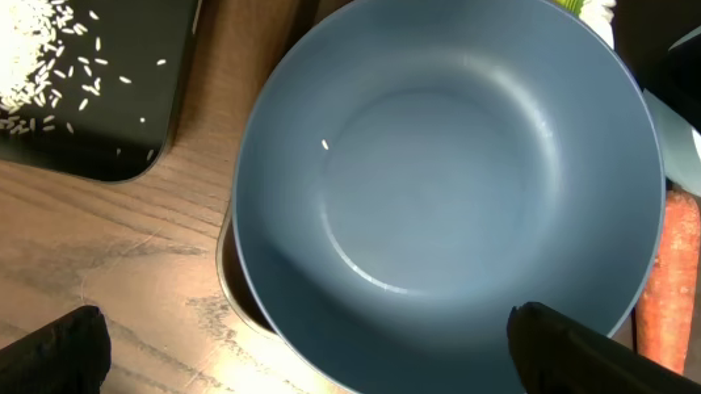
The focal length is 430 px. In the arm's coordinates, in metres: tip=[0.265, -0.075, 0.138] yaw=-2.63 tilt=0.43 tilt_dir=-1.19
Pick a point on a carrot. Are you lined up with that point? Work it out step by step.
Carrot: pixel (666, 302)
Going straight down, the gripper lands at: (289, 231)
Offset right in the image ≈ 0.206 m
Offset up in the image ≈ -0.038 m
Image right, in the arm's axes = (cos(yaw), sin(yaw)) = (cos(-2.63), sin(-2.63)) = (-0.872, -0.490)
Image up, in the arm's axes = (-sin(yaw), cos(yaw)) = (0.490, -0.872)
Move = offset right × image right + offset up × image up = 0.206 × (-0.872, -0.490) + (-0.038) × (0.490, -0.872) = (-0.198, -0.068) m
Target = tip + move = (0.265, -0.075) + (-0.198, -0.068) = (0.067, -0.143) m
Length of the move = √((-0.198)² + (-0.068)²) = 0.209 m
Lined up (within 0.02 m)? 0.209 ≥ 0.02, so no
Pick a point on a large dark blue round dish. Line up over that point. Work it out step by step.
Large dark blue round dish: pixel (450, 188)
Going straight down, the gripper lands at: (289, 231)
Offset right in the image ≈ 0.091 m
Offset up in the image ≈ 0.023 m
Image right, in the arm's axes = (cos(yaw), sin(yaw)) = (cos(-2.63), sin(-2.63)) = (-0.872, -0.490)
Image up, in the arm's axes = (-sin(yaw), cos(yaw)) = (0.490, -0.872)
Move = offset right × image right + offset up × image up = 0.091 × (-0.872, -0.490) + 0.023 × (0.490, -0.872) = (-0.068, -0.065) m
Target = tip + move = (0.265, -0.075) + (-0.068, -0.065) = (0.197, -0.140) m
Length of the move = √((-0.068)² + (-0.065)²) = 0.094 m
Lined up before the move (within 0.02 m)? 0.094 ≥ 0.02, so no
